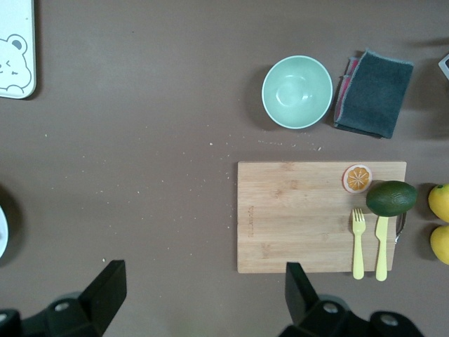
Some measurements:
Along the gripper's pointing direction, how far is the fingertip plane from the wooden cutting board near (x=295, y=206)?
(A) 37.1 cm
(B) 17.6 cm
(A) 37.1 cm
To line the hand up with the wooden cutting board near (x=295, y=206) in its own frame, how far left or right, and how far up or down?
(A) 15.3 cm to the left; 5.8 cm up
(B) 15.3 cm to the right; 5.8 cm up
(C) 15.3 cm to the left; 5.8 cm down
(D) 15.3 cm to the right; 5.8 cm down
(D) 15.3 cm to the right; 5.8 cm down
